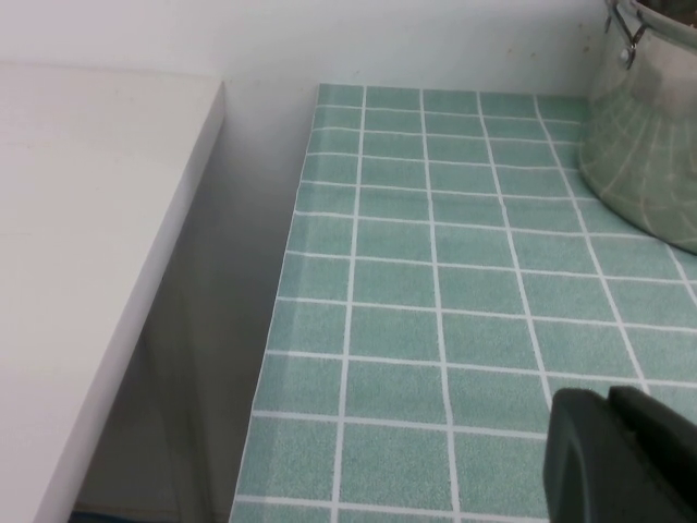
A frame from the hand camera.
Camera-to-pixel (43,352) range?
A. 310 mm
B. 180 mm

A.

Estimate how far from the lens pixel (361,157) is.
A. 763 mm
B. 456 mm
C. 1278 mm

B.

Which has the larger depth value, pixel (628,112) or pixel (358,140)?
A. pixel (358,140)
B. pixel (628,112)

A.

Less than 900 mm from the camera: is that where pixel (364,184) is?
A. No
B. Yes

B.

In this picture, how far from the camera is pixel (82,160)?
A. 437 mm
B. 213 mm

A.

Determine the distance from pixel (565,34) to pixel (82,160).
A. 370 mm
B. 555 mm

A.

